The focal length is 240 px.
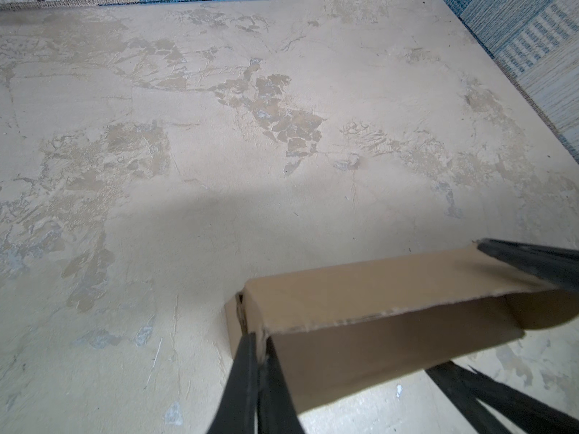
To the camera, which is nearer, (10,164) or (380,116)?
(10,164)

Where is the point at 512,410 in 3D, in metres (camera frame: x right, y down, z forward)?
(0.107, 0.088, 0.139)

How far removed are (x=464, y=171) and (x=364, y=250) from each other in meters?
0.232

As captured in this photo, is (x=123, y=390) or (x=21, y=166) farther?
(x=21, y=166)

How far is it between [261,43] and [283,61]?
0.049m

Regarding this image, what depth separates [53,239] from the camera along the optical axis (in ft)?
0.723

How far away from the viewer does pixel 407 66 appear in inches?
19.12

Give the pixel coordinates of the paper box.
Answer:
(372, 293)

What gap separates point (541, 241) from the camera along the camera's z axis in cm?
41.6

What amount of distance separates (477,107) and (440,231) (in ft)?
0.908

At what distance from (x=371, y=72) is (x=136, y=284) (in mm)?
483

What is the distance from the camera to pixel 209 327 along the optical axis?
0.240 m

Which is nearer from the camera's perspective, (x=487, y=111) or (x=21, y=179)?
(x=21, y=179)

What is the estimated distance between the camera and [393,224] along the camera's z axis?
351 mm

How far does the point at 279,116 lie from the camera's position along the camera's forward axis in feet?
1.174

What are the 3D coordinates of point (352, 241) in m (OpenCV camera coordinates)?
(0.076, 0.028, 0.323)

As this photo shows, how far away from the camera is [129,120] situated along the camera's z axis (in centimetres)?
28.7

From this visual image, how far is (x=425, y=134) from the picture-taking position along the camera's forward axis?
43.2cm
